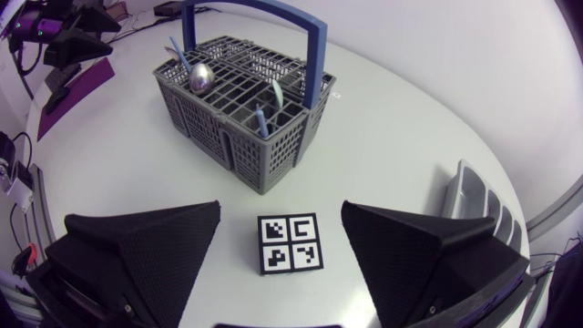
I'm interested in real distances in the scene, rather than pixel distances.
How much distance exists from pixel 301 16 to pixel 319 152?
8.65 inches

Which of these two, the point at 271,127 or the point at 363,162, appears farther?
the point at 363,162

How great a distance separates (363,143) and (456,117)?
0.412 metres

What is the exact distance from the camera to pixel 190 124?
0.273 meters

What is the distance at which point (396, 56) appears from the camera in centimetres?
51.3

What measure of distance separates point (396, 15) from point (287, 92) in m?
0.496

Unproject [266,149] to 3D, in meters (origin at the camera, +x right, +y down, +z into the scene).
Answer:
(-0.015, -0.003, 0.188)

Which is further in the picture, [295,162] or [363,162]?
[363,162]

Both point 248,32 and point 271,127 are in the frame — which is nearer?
point 271,127

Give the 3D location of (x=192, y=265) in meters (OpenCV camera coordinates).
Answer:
(-0.036, 0.045, 0.069)

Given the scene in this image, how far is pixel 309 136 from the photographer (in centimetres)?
27.8

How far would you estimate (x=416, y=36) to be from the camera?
0.430m

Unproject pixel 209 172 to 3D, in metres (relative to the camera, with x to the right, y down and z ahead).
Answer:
(-0.109, 0.028, 0.290)

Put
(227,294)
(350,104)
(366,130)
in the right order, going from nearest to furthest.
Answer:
(227,294) < (366,130) < (350,104)

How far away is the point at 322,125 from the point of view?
366 millimetres

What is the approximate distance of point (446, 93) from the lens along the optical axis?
0.471 m

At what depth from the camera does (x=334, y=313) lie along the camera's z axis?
0.189 meters

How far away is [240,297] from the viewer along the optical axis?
0.640 feet

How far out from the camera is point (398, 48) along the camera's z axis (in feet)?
1.615

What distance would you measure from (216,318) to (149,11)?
1.534m

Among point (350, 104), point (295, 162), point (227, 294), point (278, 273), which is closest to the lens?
point (278, 273)

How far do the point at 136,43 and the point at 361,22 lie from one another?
0.814m

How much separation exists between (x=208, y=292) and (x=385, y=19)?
723 mm
